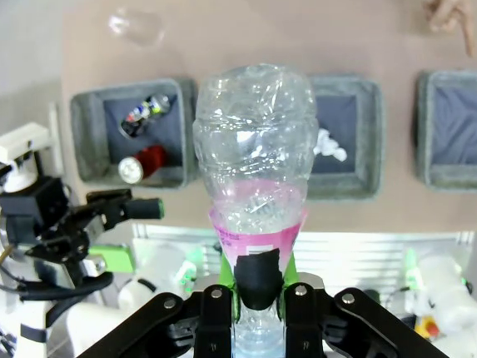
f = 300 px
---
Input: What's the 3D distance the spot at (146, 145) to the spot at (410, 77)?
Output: 0.587 metres
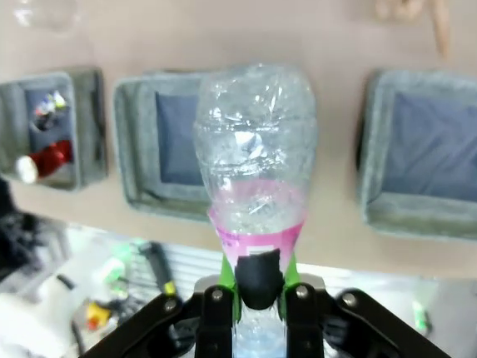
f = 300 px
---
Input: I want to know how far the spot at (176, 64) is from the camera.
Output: 0.466 metres
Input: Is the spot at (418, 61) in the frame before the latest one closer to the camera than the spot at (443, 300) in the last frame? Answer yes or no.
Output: yes
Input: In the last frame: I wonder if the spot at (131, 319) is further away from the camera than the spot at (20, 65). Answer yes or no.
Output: no
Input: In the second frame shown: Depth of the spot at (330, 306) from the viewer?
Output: 0.098 metres
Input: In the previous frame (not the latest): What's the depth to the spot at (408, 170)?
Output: 0.566 metres
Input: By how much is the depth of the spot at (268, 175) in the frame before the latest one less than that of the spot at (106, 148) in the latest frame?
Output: 0.453 metres
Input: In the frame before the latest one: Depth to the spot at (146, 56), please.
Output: 0.624 metres
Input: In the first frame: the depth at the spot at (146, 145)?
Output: 0.679 metres
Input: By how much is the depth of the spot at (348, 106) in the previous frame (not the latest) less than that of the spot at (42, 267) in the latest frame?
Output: 1.625 metres
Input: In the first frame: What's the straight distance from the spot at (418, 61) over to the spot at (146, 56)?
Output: 0.577 metres
